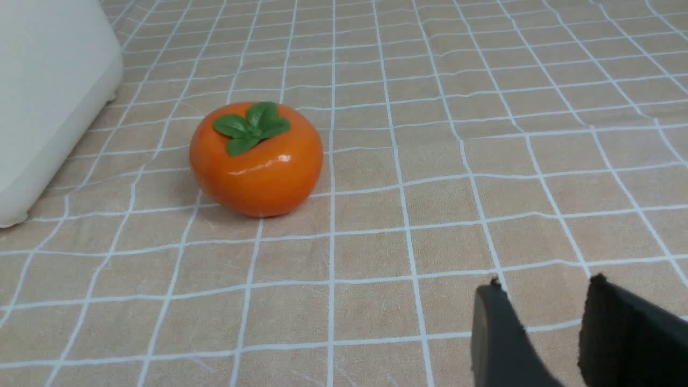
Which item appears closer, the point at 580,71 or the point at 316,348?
the point at 316,348

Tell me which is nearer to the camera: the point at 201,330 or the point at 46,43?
the point at 201,330

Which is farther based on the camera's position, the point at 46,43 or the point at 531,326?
the point at 46,43

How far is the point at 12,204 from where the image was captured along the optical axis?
31.9 centimetres

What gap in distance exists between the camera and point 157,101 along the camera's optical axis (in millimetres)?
463

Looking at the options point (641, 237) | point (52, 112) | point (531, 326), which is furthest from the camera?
point (52, 112)

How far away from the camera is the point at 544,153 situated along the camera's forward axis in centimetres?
34.8

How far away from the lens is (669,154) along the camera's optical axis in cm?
33.3

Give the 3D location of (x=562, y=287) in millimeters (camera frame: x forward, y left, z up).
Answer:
(263, -112, -46)

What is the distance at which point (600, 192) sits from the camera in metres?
0.313

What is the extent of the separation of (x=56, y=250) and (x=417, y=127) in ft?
0.890

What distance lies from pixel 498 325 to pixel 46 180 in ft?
1.182

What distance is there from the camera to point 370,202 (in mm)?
329

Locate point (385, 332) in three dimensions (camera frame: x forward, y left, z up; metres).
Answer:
(0.254, -0.016, -0.068)

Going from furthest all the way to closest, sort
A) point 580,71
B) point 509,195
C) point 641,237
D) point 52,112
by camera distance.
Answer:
point 580,71
point 52,112
point 509,195
point 641,237

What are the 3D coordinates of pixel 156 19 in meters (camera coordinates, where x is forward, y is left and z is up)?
(0.626, 0.252, 0.233)

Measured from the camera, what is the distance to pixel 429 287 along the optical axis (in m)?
0.272

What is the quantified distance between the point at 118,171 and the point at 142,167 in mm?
22

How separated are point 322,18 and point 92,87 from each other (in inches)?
10.89

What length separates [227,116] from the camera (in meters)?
0.314

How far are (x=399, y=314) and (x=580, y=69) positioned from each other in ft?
0.982

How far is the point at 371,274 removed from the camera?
0.929 feet

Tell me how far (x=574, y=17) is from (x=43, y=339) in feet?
1.758
